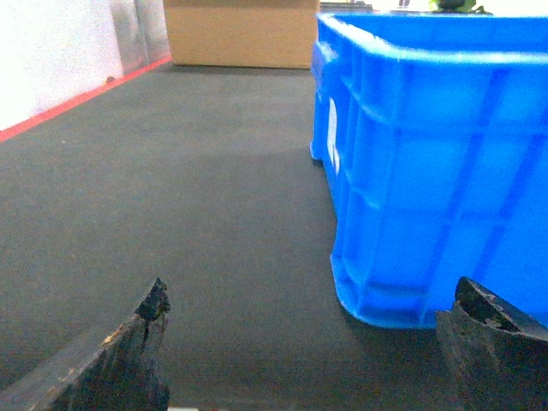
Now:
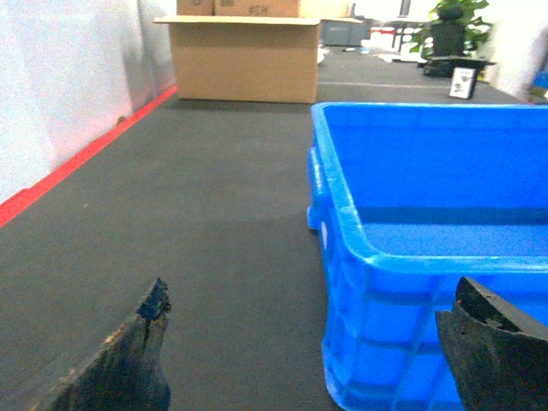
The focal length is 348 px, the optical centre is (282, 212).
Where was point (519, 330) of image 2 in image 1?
on the gripper
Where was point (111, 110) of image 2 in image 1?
[99, 65]
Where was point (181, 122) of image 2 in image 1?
[174, 80]
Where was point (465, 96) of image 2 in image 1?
hidden
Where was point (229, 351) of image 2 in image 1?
[218, 266]
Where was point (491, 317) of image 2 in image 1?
on the gripper
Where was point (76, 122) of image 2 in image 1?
[58, 69]
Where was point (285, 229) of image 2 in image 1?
[285, 161]
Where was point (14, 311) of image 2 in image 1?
out of view
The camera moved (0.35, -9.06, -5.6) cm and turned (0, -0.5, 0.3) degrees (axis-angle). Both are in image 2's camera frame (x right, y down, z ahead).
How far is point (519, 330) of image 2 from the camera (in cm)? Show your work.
Match in image 1: it moves with the camera, so can't triangulate
Estimated depth ≈ 7.4 cm
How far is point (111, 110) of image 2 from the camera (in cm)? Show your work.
Match in image 1: (99, 65)
Lens distortion: small
With the camera's turn undone = (99, 65) rotated by (0, 0.5, -0.3) degrees = (102, 67)
Shift in y = 67 − 110 = -43 px
Pixels from centre = 67 − 212 = -145 px
Depth = (focal length × move down − pixels from centre × move ahead) / shift = (348 × (-9.06) − (-145) × (-5.6)) / (-43) = (-3152.88 − 812) / (-43) = -3964.88 / (-43) = 92.2 cm
